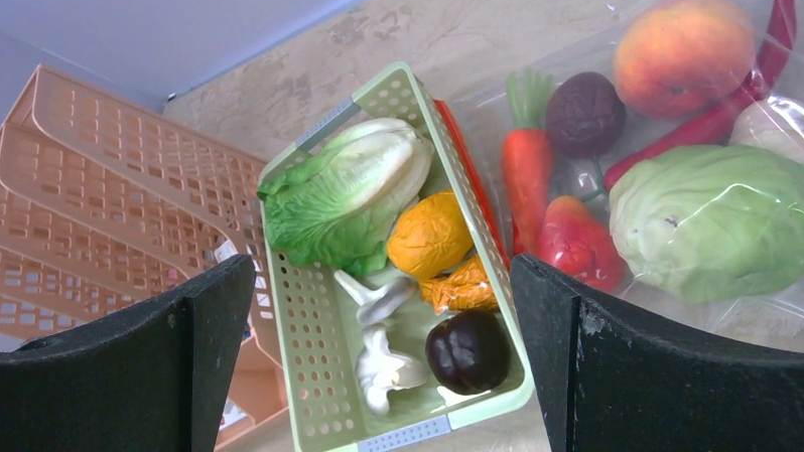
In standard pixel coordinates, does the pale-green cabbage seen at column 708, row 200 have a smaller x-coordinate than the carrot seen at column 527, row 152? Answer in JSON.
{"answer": "no"}
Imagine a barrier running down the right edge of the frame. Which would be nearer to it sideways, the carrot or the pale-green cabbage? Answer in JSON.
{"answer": "the pale-green cabbage"}
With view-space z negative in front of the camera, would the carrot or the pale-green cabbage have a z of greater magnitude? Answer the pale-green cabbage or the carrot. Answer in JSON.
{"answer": "the carrot"}
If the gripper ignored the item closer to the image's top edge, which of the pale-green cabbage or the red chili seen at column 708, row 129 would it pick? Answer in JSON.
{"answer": "the pale-green cabbage"}
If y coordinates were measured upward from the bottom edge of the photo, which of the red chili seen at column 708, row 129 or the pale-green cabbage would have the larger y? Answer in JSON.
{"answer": "the red chili"}
